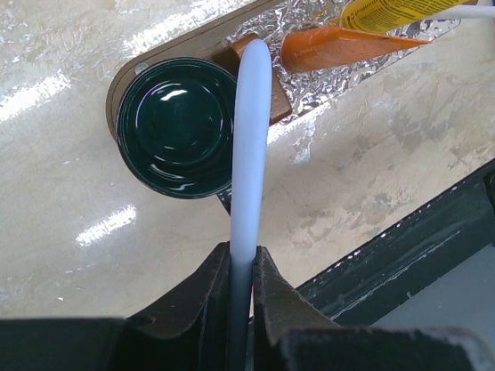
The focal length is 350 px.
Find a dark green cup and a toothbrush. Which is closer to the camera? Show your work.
Dark green cup: pixel (174, 116), depth ≈ 28.1 cm
Toothbrush: pixel (255, 71), depth ≈ 10.3 cm
Comparison: 10.3 < 28.1
Answer: toothbrush
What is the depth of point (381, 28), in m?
0.227
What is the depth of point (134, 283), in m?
0.353
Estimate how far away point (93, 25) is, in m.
0.280
